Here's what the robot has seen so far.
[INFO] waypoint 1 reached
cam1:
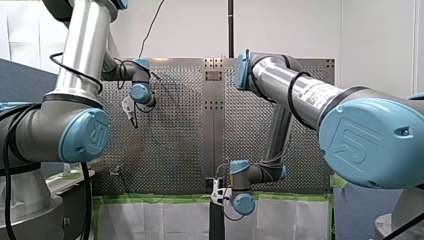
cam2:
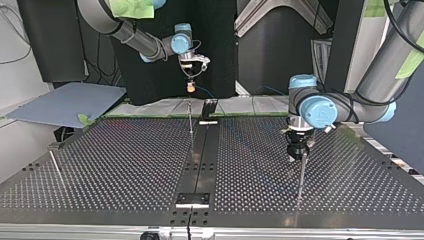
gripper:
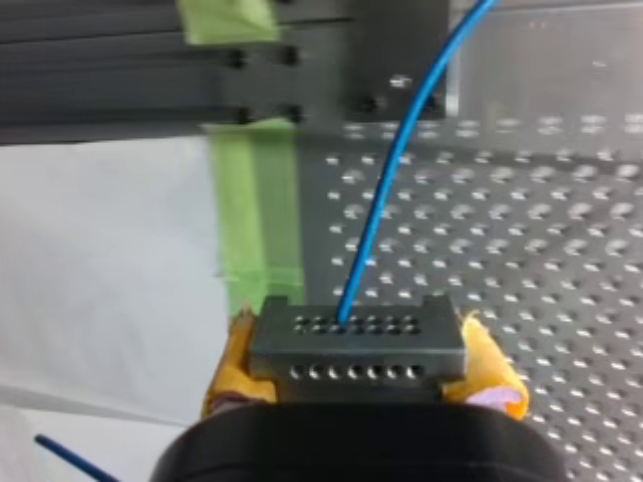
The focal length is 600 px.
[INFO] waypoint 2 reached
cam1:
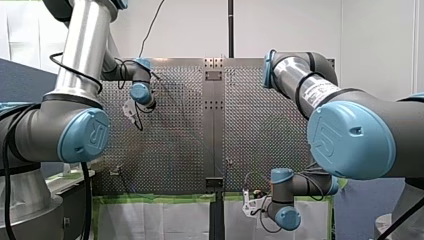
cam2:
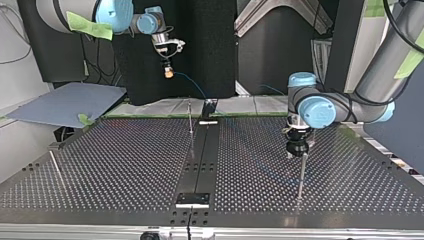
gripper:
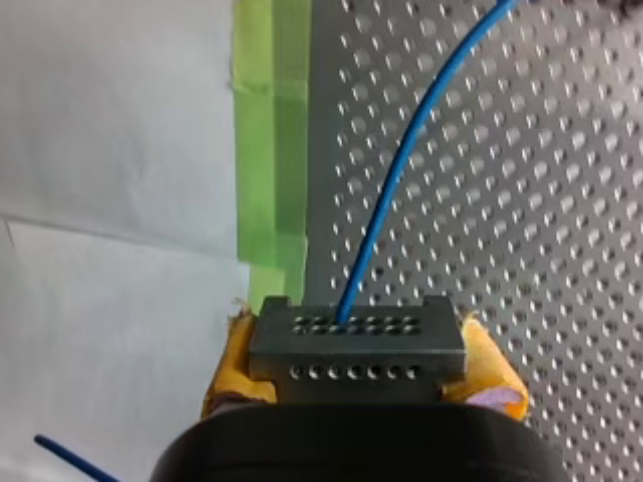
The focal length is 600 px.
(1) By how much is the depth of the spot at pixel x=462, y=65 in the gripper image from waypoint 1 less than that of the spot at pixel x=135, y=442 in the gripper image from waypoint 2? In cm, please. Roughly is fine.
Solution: 22 centimetres
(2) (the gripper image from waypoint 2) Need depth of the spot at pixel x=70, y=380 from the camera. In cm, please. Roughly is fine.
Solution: ~52 centimetres
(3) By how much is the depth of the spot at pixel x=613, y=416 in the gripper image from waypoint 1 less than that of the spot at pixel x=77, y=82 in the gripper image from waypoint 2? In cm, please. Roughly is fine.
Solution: 8 centimetres
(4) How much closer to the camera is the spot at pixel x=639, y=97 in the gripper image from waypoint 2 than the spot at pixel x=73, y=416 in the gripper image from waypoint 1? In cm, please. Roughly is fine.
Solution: 8 centimetres
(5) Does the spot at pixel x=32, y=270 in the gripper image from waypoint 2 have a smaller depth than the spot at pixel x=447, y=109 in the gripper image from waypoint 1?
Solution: No
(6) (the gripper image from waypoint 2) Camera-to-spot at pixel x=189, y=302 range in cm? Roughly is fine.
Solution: ~46 centimetres
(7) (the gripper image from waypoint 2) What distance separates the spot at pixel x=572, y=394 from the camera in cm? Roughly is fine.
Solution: ~42 centimetres
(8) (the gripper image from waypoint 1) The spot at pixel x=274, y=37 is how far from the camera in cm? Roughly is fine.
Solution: ~32 centimetres
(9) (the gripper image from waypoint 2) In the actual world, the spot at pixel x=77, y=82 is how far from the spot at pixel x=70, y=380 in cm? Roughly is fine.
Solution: ~25 centimetres
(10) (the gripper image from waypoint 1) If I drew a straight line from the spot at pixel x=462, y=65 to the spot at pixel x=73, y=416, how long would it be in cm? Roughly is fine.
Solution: ~37 centimetres
